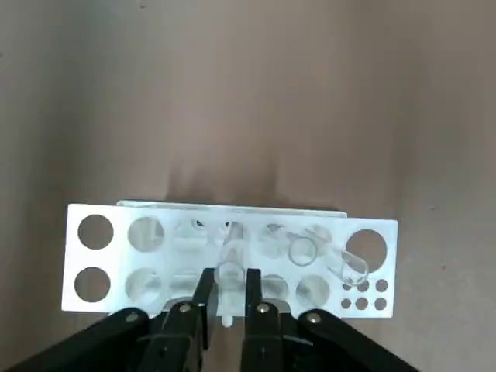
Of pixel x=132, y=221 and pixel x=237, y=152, pixel x=237, y=152 is lower.
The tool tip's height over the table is 5.3 inches.
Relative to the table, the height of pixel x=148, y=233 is 2.9 inches.
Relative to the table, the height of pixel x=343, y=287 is 2.9 inches.
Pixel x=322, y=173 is 0.0 inches above the table.
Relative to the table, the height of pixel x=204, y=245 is 3.0 inches.
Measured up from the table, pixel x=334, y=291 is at 3.0 inches.
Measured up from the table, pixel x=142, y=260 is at 3.2 inches.
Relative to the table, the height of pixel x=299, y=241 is 3.1 inches.
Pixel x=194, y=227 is 3.0 inches above the table.
